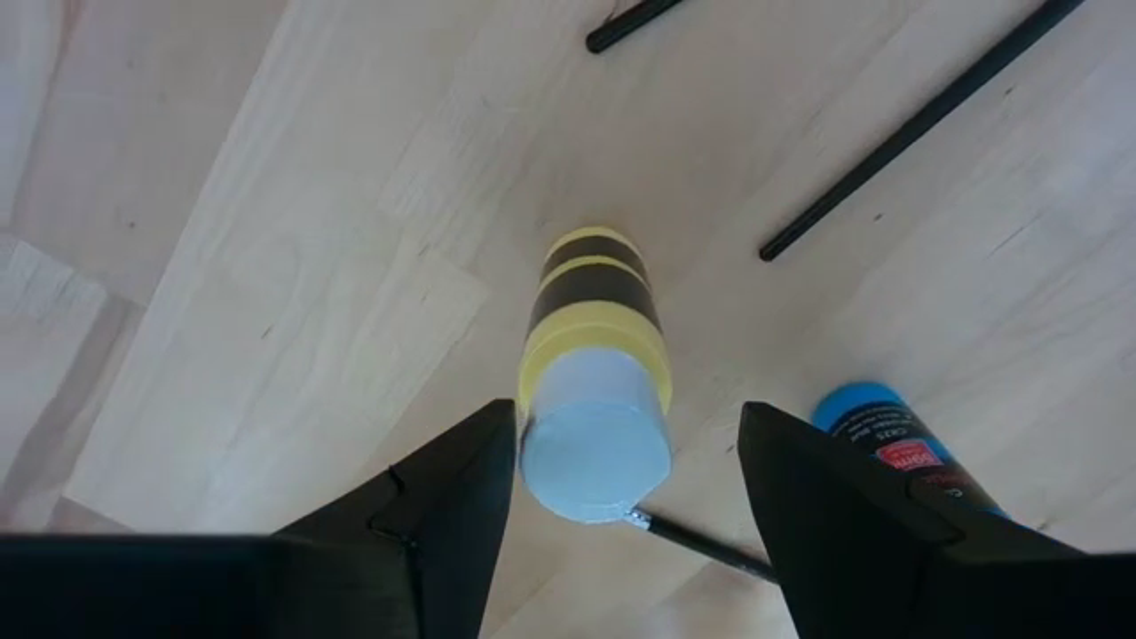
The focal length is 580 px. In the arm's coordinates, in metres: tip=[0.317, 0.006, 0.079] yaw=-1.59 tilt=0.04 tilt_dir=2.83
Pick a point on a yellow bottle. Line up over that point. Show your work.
Yellow bottle: at (593, 377)
Where the gripper would land: (626, 425)
Offset right in the picture ≈ -0.006 m
Offset up in the picture ≈ 0.012 m
Picture right, in the arm's axes = (cos(yaw), sin(yaw)) = (cos(-1.59), sin(-1.59)) = (-0.019, -1.000)
Picture up, in the arm's axes = (-sin(yaw), cos(yaw)) = (1.000, -0.019)
Move = offset right × picture right + offset up × picture up = -0.006 × (-0.019, -1.000) + 0.012 × (1.000, -0.019) = (0.012, 0.006) m
Target = tip + move = (0.317, 0.006) + (0.012, 0.006) = (0.329, 0.012) m
Length of the move = √(0.012² + 0.006²) = 0.013 m
Lined up to begin with (within 0.02 m)? 0.013 < 0.02, so yes
